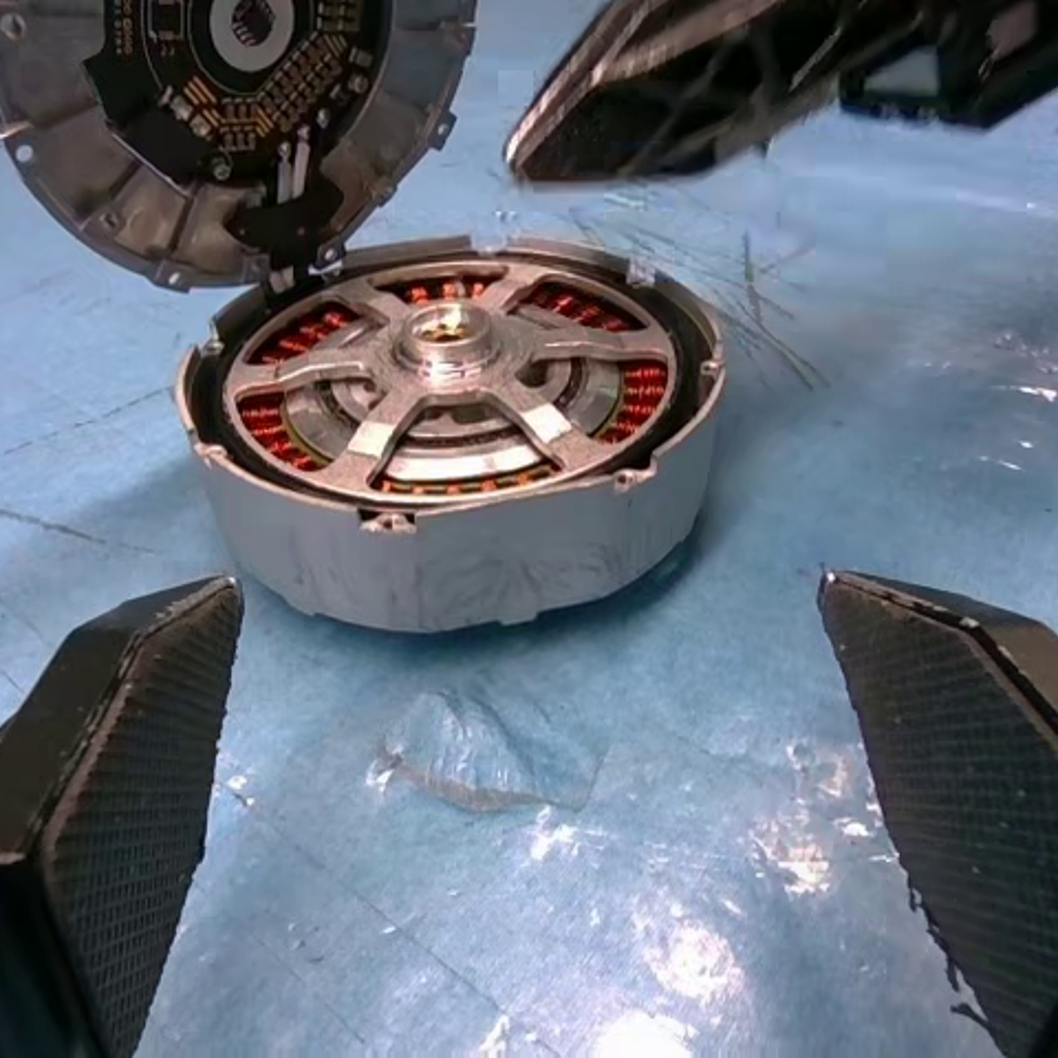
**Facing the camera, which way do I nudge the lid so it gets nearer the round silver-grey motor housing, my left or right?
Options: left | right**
left

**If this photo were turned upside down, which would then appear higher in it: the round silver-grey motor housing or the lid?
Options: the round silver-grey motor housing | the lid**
the round silver-grey motor housing

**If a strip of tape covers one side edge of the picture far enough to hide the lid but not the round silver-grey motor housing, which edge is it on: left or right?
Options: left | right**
left

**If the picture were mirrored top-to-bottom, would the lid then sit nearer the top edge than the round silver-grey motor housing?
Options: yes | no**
no

